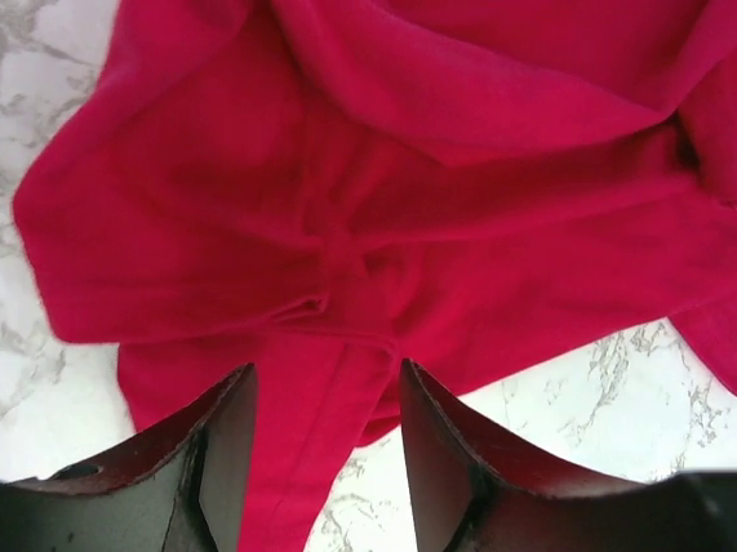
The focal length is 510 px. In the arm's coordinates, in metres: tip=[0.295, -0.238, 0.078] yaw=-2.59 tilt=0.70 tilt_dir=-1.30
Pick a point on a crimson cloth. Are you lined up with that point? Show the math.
Crimson cloth: at (322, 192)
Going straight down, the gripper lands at: (300, 337)
Offset right in the picture ≈ 0.011 m
Offset up in the picture ≈ 0.053 m
Picture right, in the arm's axes = (cos(yaw), sin(yaw)) = (cos(-2.59), sin(-2.59)) = (-0.852, -0.524)
Picture up, in the arm's axes = (-sin(yaw), cos(yaw)) = (0.524, -0.852)
Move = offset right * picture right + offset up * picture up = 0.011 * (-0.852, -0.524) + 0.053 * (0.524, -0.852) = (0.018, -0.051) m
Goal = tip + move = (0.295, -0.238) + (0.018, -0.051) = (0.313, -0.289) m
Length of the move = sqrt(0.018^2 + (-0.051)^2) = 0.054 m
Lined up (within 0.02 m)? 0.054 >= 0.02, so no
